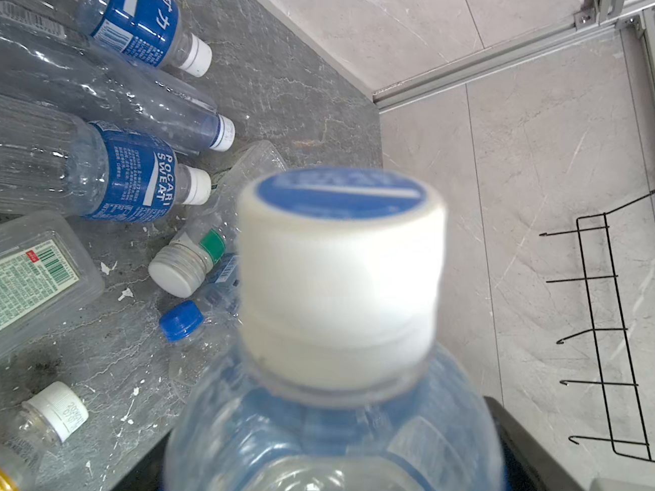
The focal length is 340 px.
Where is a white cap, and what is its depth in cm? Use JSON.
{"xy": [58, 404], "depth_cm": 19.5}
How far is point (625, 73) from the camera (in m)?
0.554
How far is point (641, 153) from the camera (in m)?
0.535
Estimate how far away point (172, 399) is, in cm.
29.2
